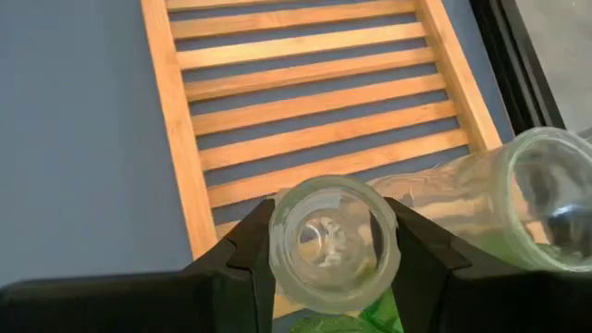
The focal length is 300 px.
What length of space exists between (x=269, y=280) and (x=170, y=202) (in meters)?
0.141

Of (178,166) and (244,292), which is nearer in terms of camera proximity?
(244,292)

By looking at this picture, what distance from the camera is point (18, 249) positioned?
0.598 ft

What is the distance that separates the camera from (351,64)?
0.845 feet

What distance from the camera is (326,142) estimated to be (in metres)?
0.235

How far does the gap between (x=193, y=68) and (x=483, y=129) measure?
24.0 cm

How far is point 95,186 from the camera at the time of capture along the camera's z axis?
19.9 cm

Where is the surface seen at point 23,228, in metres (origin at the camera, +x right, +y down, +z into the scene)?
(-0.168, 0.038, 0.185)

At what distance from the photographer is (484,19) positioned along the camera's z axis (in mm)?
304

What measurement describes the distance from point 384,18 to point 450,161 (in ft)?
0.477

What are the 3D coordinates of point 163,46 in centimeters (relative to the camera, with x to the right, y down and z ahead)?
(-9.4, -8.6, 21.4)

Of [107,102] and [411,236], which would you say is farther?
[107,102]

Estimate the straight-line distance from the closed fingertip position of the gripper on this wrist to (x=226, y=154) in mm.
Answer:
125

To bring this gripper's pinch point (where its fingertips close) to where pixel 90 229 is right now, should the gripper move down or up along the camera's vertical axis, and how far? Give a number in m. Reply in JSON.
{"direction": "down", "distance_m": 0.022}

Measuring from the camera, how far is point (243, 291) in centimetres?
6.3

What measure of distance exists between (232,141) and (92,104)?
3.99 inches

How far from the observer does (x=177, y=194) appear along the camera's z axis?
0.681ft

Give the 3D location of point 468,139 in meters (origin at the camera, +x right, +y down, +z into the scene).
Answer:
(0.151, -0.025, 0.260)

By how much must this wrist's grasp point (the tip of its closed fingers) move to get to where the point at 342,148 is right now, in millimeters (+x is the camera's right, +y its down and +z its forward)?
(27, -33, 128)

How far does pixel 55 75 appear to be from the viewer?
21.2 cm

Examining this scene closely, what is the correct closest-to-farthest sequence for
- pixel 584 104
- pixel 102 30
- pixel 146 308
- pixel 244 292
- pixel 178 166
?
1. pixel 146 308
2. pixel 244 292
3. pixel 178 166
4. pixel 102 30
5. pixel 584 104

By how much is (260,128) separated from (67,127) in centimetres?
13.2

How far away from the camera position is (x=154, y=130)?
216mm

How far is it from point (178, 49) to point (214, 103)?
0.051 meters

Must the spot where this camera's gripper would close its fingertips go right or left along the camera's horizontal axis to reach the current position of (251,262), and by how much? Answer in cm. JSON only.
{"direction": "left", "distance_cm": 2.0}

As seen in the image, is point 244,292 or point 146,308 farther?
point 244,292

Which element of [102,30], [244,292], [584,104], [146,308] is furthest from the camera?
[584,104]
